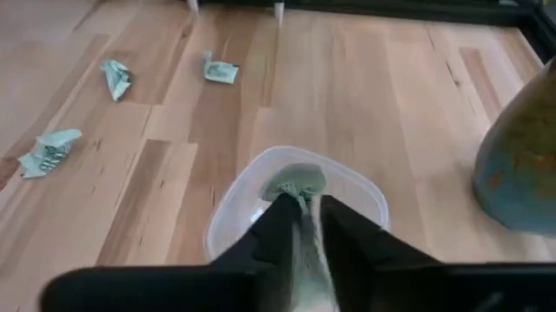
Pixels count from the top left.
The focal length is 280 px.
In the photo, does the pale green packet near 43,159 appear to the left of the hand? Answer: yes
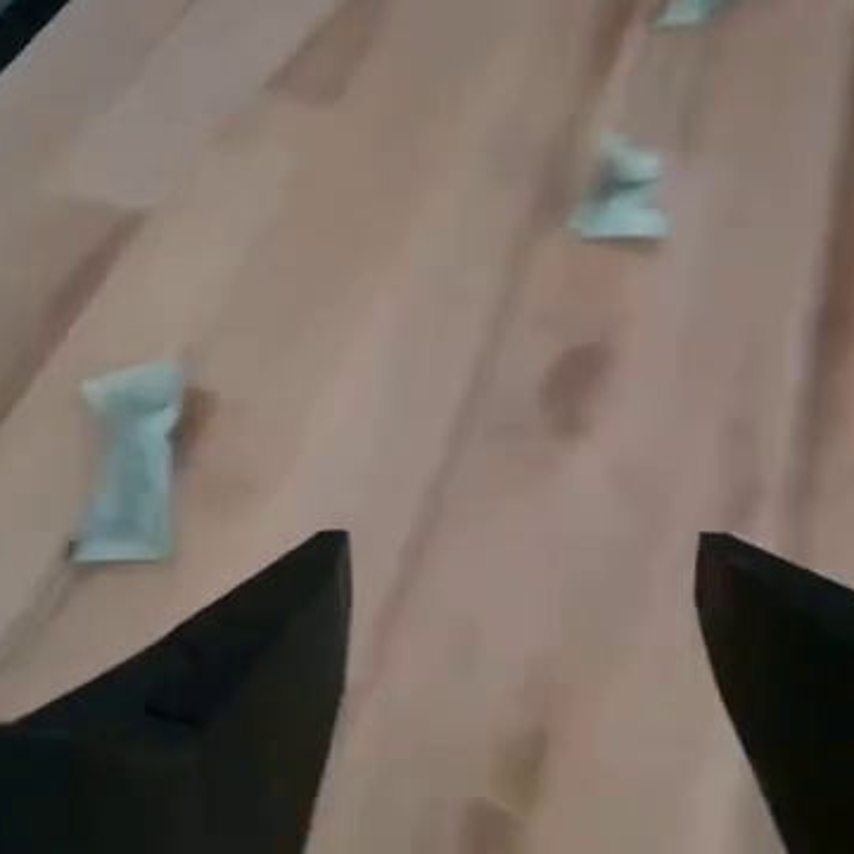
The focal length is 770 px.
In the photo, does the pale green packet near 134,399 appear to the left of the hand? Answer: yes
